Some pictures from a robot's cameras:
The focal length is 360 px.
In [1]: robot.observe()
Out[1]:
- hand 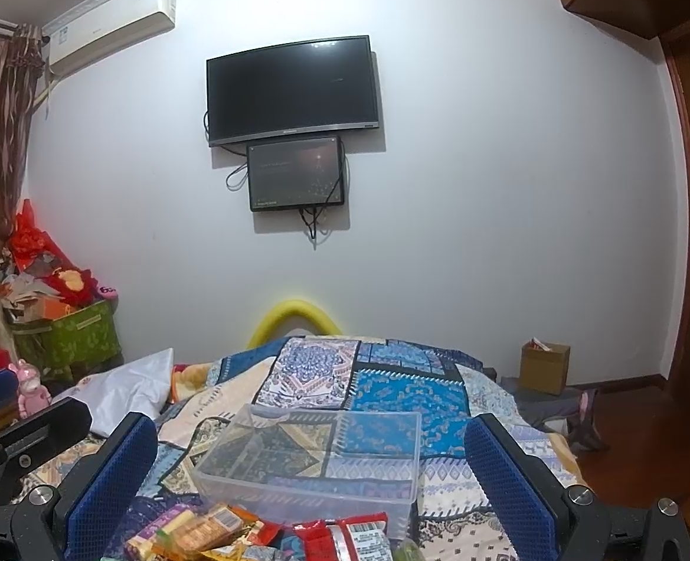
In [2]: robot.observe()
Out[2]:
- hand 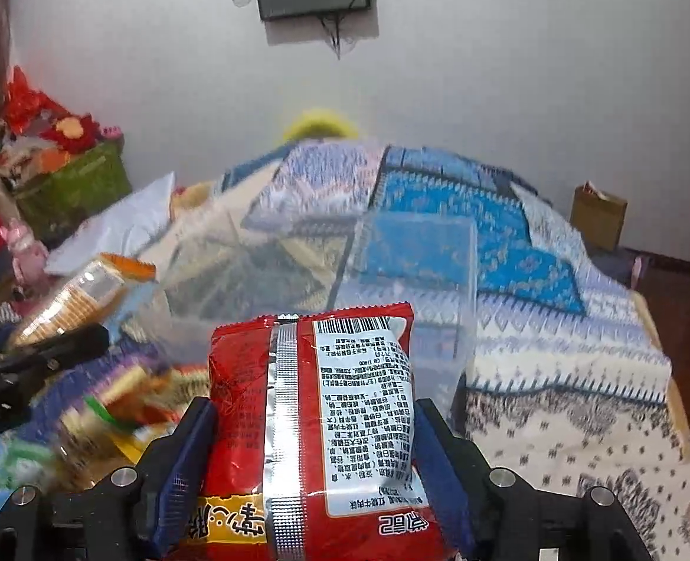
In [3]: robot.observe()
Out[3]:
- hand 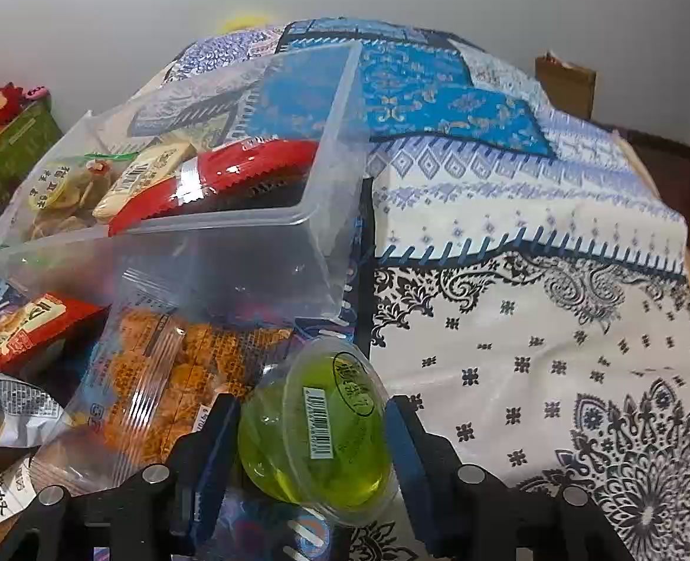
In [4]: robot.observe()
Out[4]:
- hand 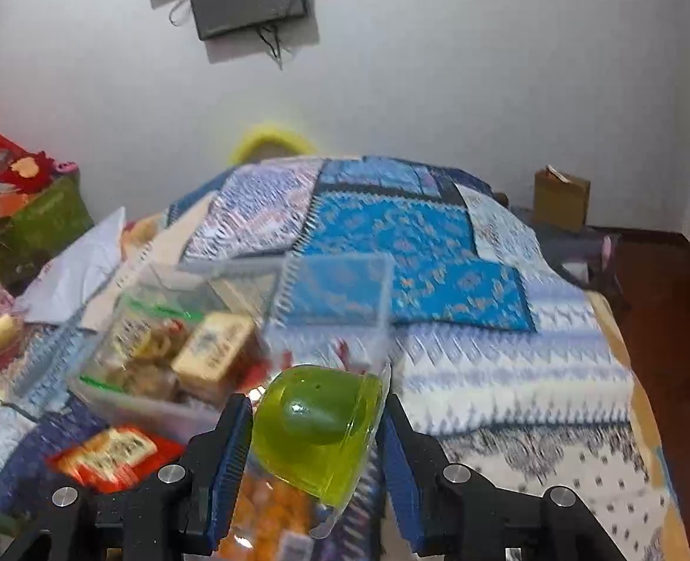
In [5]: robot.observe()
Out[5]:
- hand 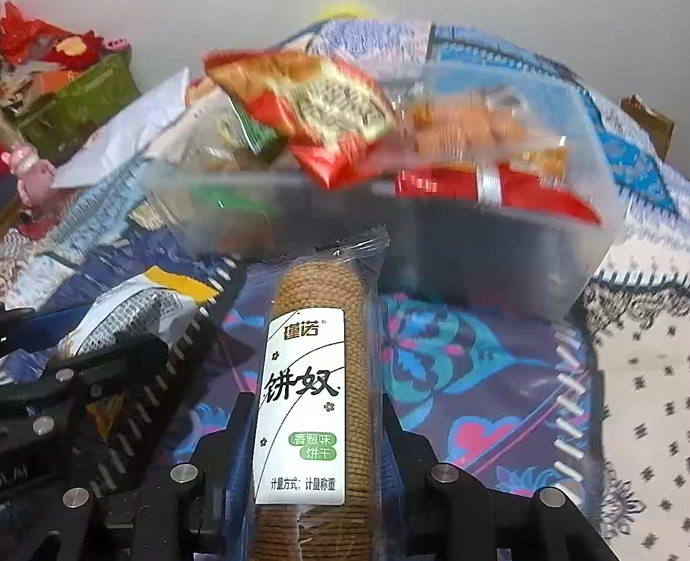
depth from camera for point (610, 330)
around 0.16 m
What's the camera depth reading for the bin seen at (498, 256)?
around 0.15 m
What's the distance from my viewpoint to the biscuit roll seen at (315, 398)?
around 0.09 m
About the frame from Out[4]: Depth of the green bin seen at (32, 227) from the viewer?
around 1.09 m
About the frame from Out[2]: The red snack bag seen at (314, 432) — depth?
around 0.09 m
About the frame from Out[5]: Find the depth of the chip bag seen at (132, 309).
around 0.12 m
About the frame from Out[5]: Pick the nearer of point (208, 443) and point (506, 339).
point (208, 443)
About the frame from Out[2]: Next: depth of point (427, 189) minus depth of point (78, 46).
around -0.62 m
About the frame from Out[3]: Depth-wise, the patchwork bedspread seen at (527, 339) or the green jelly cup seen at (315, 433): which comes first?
the green jelly cup
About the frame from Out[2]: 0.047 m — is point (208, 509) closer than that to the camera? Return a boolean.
false
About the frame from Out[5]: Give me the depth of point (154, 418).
around 0.15 m
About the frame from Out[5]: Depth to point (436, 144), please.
around 0.14 m
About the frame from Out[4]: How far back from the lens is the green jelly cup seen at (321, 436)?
around 0.10 m
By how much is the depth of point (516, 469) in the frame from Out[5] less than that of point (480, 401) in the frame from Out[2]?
0.13 m
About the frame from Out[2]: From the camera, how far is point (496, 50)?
around 1.04 m
